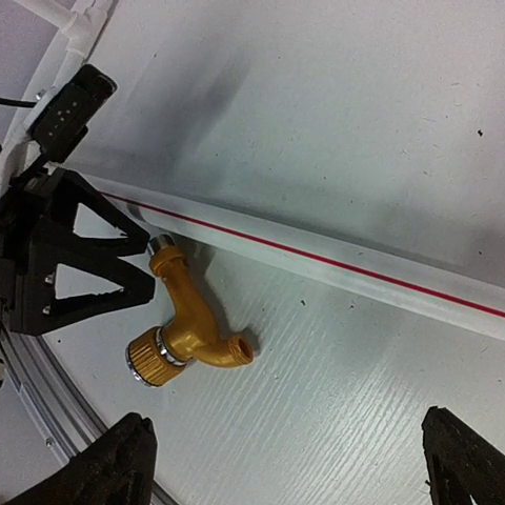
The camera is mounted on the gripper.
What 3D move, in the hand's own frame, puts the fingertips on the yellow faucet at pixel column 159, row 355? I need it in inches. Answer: 3.4 inches left, 2.9 inches down, 4.4 inches forward
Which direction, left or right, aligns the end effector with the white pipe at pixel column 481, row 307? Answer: right
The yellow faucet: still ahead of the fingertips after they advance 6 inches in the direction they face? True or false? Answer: false
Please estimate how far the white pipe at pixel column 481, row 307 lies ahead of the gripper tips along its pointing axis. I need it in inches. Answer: approximately 3.1 inches
